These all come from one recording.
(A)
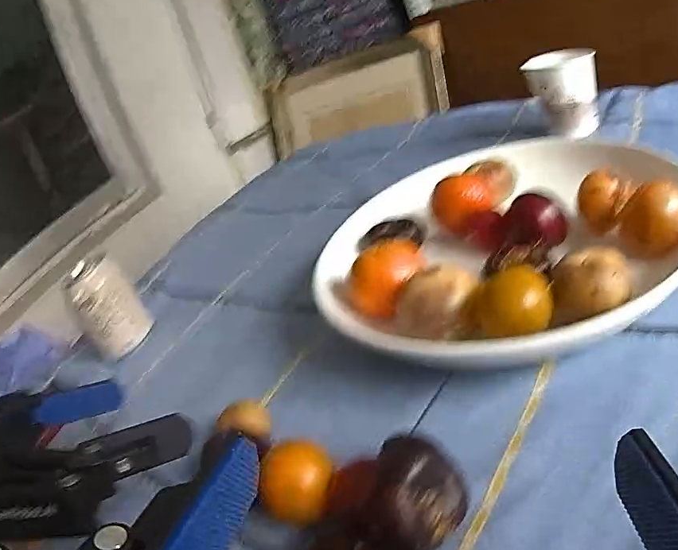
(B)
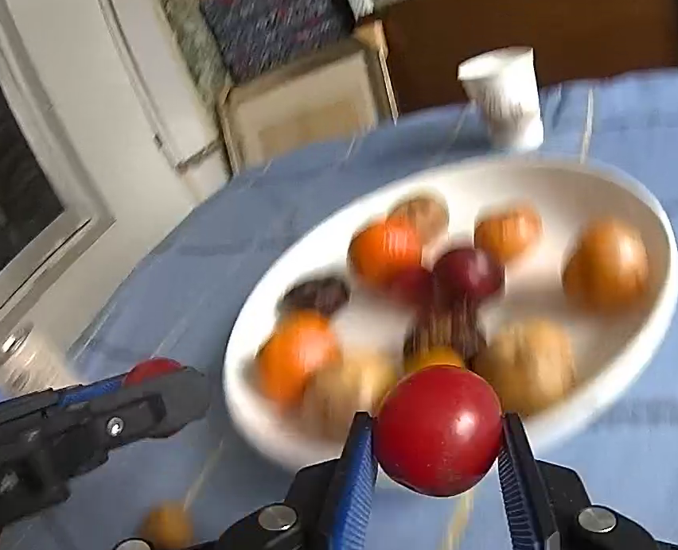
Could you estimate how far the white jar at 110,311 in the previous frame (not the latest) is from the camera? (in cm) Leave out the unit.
42.2
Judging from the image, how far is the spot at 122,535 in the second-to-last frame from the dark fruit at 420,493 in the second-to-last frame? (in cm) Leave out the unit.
11.2
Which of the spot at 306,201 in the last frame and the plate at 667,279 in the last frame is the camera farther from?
spot at 306,201 in the last frame
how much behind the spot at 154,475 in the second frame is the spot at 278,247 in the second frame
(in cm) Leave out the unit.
19.0
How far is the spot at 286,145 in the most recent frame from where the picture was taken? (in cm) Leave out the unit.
154.3
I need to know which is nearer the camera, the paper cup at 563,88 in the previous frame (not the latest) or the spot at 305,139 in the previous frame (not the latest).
paper cup at 563,88 in the previous frame (not the latest)
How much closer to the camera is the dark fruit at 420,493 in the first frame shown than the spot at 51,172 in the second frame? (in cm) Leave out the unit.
115.4
